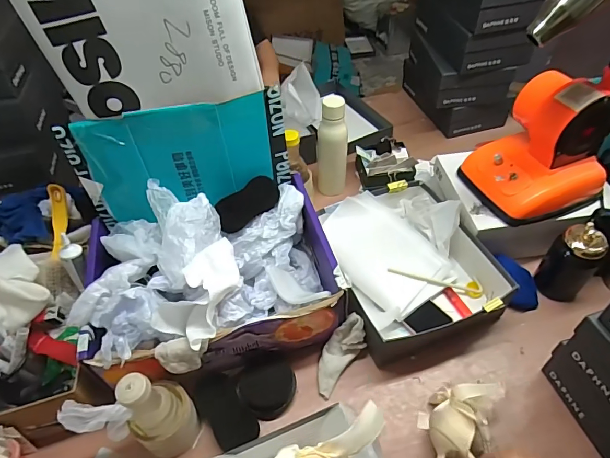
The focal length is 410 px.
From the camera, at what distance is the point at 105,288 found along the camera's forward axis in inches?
24.80

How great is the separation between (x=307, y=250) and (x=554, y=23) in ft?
1.717

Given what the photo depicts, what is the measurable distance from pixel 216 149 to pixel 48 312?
0.403 meters

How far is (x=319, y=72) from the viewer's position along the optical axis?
2.380m

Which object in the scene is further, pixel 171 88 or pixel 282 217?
pixel 282 217

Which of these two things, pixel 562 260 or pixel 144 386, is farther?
pixel 562 260

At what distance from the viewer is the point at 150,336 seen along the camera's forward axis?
2.004 feet

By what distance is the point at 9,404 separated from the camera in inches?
26.18

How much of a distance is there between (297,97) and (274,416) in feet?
2.352

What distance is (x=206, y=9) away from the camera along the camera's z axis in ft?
1.852

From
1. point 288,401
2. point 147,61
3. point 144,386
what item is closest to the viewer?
point 144,386

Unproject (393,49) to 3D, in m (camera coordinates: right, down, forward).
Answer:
(0.569, -1.160, 2.676)

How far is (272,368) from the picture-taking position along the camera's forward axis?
0.690 metres

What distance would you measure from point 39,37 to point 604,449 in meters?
0.958

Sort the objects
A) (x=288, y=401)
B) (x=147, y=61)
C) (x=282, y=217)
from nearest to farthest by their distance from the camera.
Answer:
(x=147, y=61) → (x=288, y=401) → (x=282, y=217)

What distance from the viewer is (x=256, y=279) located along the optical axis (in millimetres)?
756

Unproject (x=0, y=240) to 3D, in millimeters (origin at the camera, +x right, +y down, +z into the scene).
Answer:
(-591, 22, 802)

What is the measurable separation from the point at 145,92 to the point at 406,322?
0.574m

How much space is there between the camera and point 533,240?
0.771 m

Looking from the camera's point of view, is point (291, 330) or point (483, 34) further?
point (483, 34)

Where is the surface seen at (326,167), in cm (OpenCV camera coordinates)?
(5.0, -14.0, 94.6)

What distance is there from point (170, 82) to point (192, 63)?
4.7cm

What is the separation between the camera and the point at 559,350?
2.021 ft
